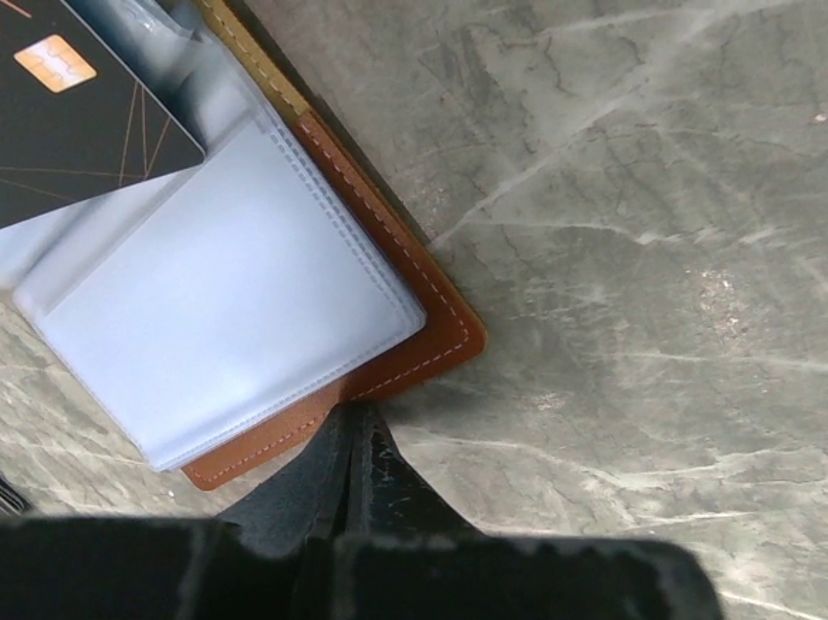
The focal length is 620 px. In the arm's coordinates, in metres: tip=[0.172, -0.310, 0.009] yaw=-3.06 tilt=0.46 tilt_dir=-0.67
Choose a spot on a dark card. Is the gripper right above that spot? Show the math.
Dark card: pixel (9, 126)
Going straight down, the gripper lands at: (365, 409)
Offset right in the image ≈ -0.062 m
Offset up in the image ≈ 0.067 m
Image right, in the arm's axes = (cos(yaw), sin(yaw)) = (cos(-3.06), sin(-3.06)) = (-0.997, -0.082)
Image up, in the arm's axes = (-sin(yaw), cos(yaw)) = (0.082, -0.997)
Move = offset right · image right + offset up · image up = -0.062 · (-0.997, -0.082) + 0.067 · (0.082, -0.997) = (0.067, -0.062) m
New position = tip + move = (0.172, -0.310) + (0.067, -0.062) = (0.239, -0.372) m
Distance to move = √(0.067² + (-0.062)²) = 0.091 m
Lined up (within 0.02 m)? 0.091 ≥ 0.02, so no
